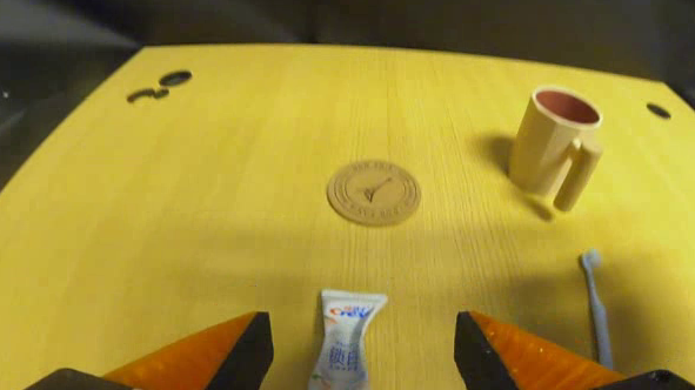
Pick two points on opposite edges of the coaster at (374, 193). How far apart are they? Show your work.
True size ≈ 8.9 cm
Edge pixels: (327, 193), (420, 193)
Apparent size = 420 − 327 = 93 px
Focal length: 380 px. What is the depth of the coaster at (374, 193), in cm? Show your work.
Distance from the camera = focal length × true size / apparent size = 380 × 8.9 / 93 = 36.4 cm
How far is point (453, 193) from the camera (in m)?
0.363
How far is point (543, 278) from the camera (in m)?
0.274
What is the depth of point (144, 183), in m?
0.338
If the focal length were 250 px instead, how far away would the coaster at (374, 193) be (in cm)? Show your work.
Distance from the camera = focal length × true size / apparent size = 250 × 8.9 / 93 = 23.9 cm
